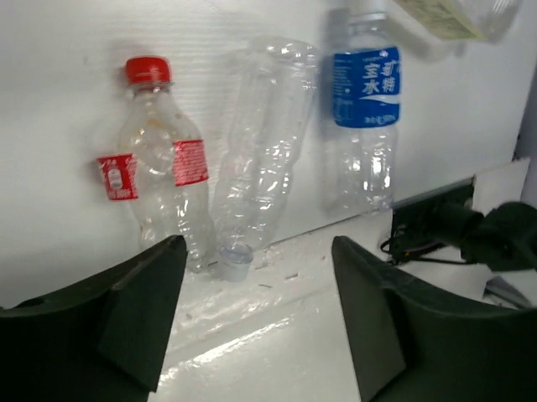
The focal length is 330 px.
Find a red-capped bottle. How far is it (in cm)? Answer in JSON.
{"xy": [156, 167], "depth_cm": 22.6}
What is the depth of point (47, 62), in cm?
21.0
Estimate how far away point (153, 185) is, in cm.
22.9
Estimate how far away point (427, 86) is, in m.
0.415
